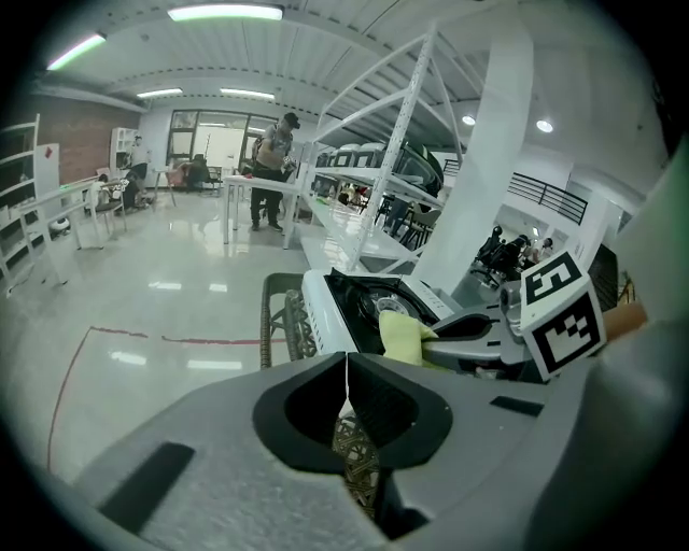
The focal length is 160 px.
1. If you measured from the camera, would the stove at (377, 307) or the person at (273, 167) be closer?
stove
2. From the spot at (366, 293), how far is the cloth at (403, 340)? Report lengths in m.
0.136
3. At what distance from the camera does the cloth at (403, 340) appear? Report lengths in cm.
17.5
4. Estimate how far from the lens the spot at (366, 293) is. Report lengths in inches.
11.9
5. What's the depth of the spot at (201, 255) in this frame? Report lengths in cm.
134.1
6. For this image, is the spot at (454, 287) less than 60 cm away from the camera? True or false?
false
